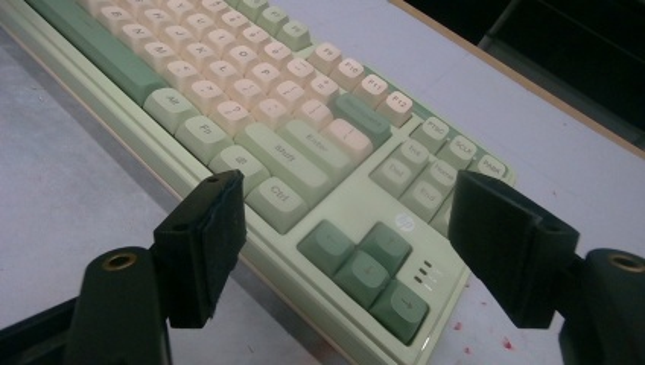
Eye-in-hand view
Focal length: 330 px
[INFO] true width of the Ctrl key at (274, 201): 2.2 cm
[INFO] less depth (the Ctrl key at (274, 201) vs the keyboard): The Ctrl key
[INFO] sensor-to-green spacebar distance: 16.1 cm
